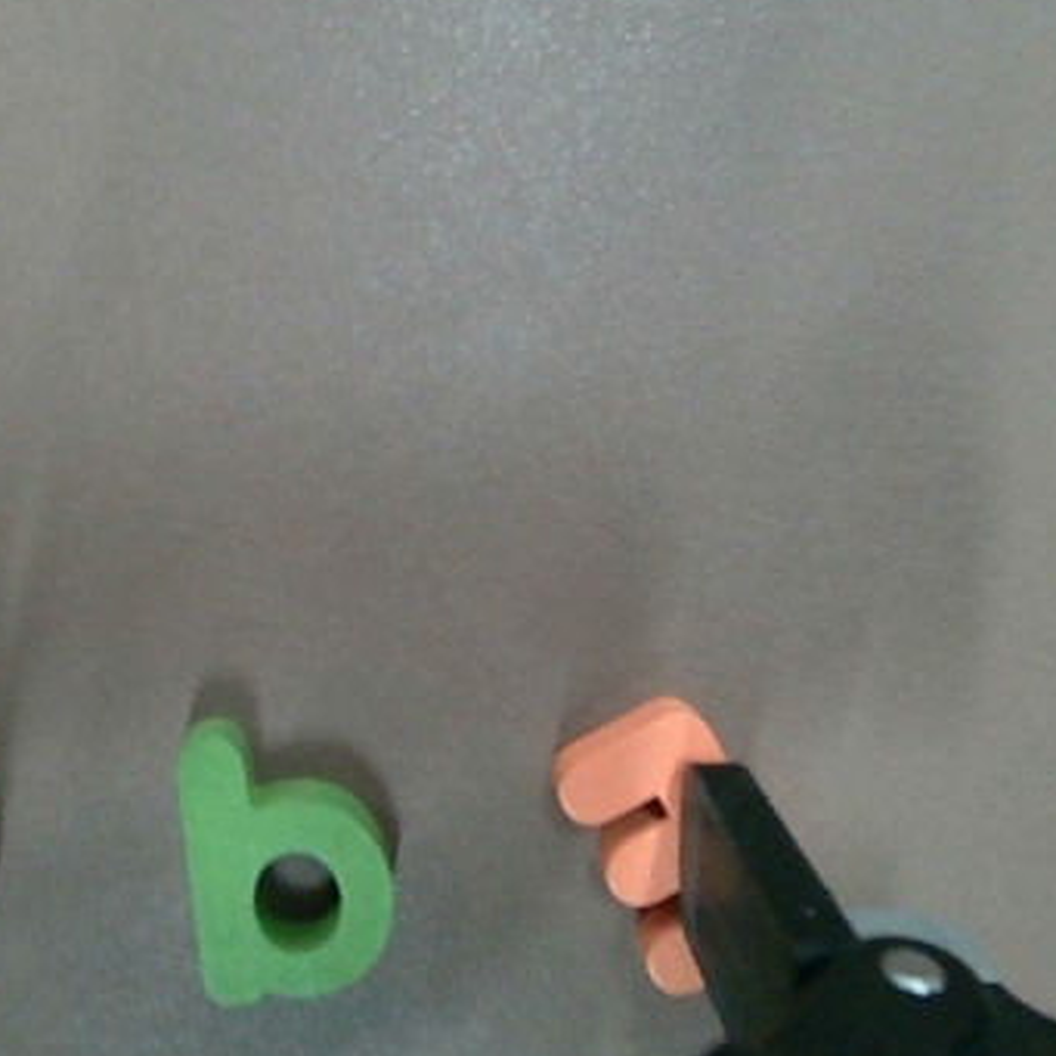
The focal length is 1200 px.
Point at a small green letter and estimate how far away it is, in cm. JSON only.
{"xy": [240, 828], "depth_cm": 14.4}
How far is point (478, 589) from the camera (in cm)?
15.2
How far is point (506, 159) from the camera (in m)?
0.153
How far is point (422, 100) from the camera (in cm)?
15.3
